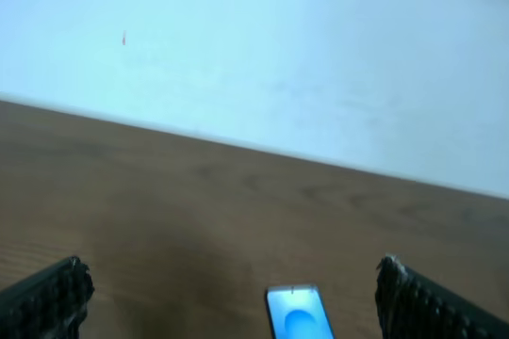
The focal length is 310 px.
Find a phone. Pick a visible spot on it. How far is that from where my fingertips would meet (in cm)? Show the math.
Where the fingertips would meet: pixel (234, 278), depth ≈ 9.5 cm
Phone: pixel (294, 304), depth ≈ 38.5 cm
Forward = object depth − fingertip depth = 38.5 − 9.5 = 29.0 cm
Right of the fingertips ≈ 7.3 cm
Down from the fingertips ≈ 13.6 cm
Straight-line distance = √(forward² + right² + down²) = √(29.0² + 7.3² + 13.6²) = 32.9 cm
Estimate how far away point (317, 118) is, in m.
0.583
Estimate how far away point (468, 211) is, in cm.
62.3
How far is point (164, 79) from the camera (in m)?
0.547
